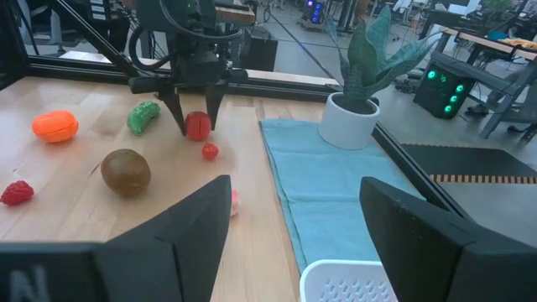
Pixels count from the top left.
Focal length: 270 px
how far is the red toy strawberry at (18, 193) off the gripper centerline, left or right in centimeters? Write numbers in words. left: twenty-eight centimetres
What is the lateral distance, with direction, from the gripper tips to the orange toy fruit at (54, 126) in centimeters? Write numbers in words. left: thirty-one centimetres
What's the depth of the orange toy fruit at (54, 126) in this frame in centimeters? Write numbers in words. thirty-eight centimetres
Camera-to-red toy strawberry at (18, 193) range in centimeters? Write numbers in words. twenty-nine centimetres
